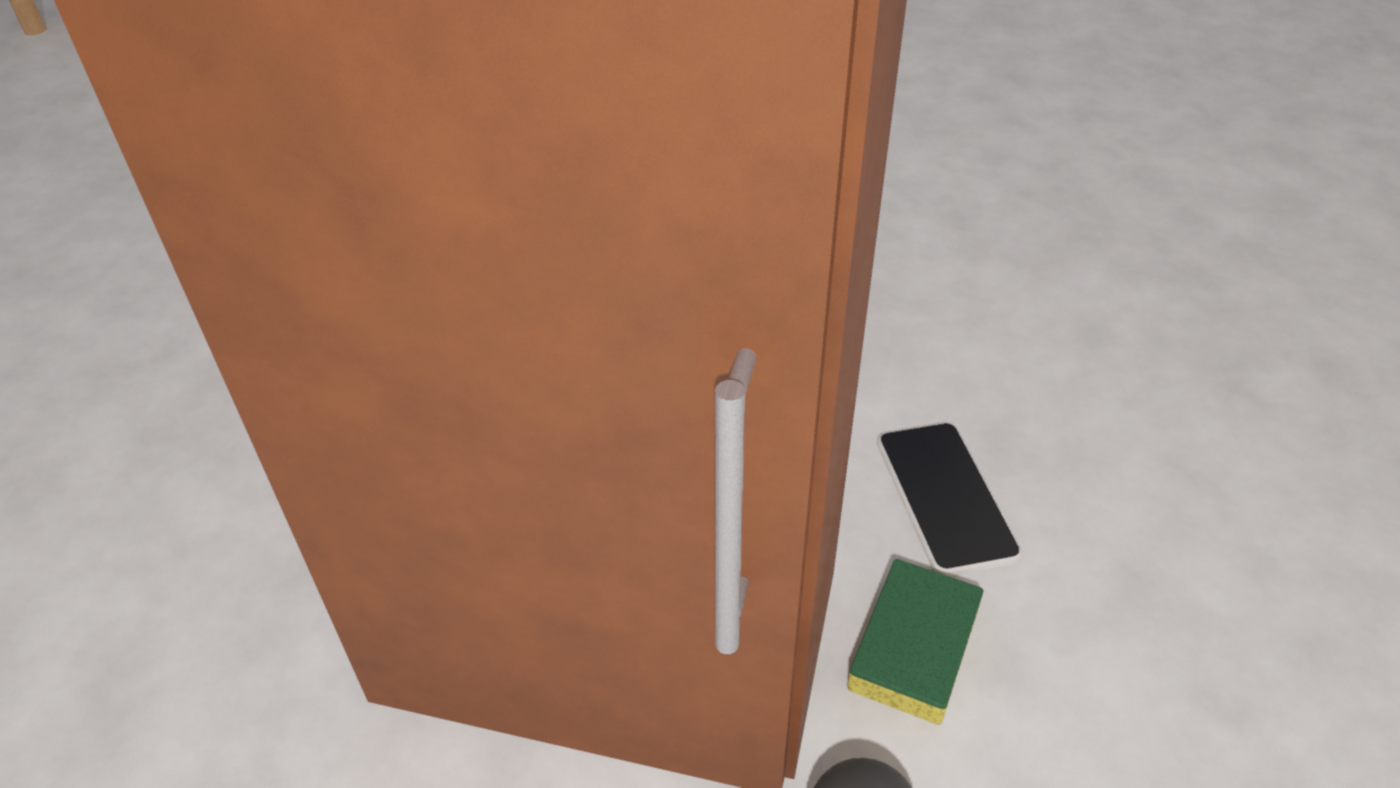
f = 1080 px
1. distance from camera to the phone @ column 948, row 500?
837 millimeters
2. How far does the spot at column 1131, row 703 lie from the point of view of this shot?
721 millimeters
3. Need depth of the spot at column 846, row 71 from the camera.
328 millimeters
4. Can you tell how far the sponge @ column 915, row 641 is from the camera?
726 millimeters
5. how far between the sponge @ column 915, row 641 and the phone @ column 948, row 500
147 millimeters
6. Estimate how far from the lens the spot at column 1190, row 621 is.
766 millimeters
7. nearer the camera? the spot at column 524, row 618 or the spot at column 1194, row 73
the spot at column 524, row 618
